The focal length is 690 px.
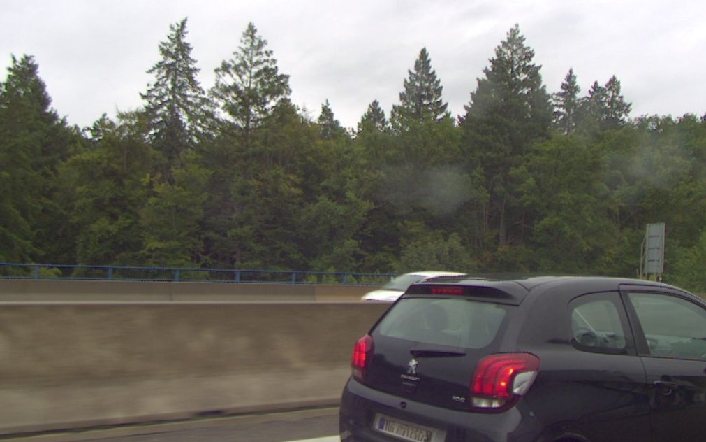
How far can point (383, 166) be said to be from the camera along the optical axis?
7101 centimetres

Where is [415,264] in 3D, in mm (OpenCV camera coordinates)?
(3956, 2675, 44359)

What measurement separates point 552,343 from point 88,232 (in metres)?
55.1

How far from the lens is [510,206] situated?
80.0 metres

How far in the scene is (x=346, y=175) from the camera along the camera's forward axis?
185 ft

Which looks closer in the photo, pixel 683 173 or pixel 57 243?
pixel 57 243

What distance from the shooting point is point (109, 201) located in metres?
57.2

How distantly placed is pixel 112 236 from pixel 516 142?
1819 inches

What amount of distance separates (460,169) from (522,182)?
1217 centimetres

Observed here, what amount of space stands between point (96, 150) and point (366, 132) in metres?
26.5

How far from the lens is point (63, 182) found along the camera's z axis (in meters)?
63.5

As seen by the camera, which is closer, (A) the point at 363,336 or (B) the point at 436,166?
(A) the point at 363,336

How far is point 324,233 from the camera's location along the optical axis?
63336mm

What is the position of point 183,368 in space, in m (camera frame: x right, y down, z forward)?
(-0.63, 0.53, 2.48)

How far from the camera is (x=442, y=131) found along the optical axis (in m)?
73.2

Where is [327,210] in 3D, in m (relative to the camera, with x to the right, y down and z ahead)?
(-2.05, -0.76, 55.96)

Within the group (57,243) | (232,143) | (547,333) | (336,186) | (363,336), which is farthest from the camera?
(232,143)

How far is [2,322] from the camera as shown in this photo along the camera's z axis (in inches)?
210

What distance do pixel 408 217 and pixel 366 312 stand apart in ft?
219

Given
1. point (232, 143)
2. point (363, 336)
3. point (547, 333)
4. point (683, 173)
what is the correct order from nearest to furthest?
point (363, 336) < point (547, 333) < point (232, 143) < point (683, 173)

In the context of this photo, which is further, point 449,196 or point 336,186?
point 449,196

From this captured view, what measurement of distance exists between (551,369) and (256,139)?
181 ft

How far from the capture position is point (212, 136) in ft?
245
